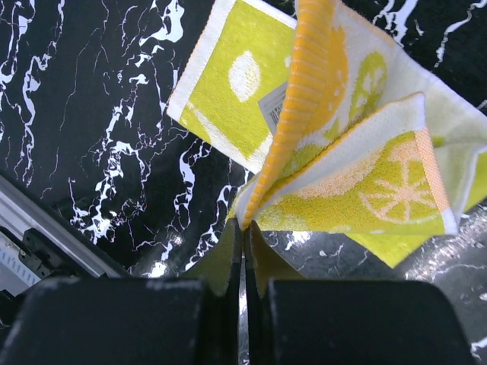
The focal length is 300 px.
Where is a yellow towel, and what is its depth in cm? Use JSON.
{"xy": [236, 84], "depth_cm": 25.6}
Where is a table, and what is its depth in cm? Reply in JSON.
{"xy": [91, 114], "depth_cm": 32.9}
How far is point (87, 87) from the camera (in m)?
0.319
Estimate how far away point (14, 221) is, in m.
0.435
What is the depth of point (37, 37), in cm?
32.1
